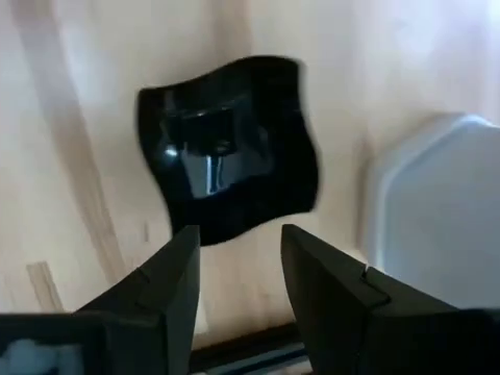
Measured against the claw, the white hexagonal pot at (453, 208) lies right.
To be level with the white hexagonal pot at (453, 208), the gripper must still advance six centimetres.
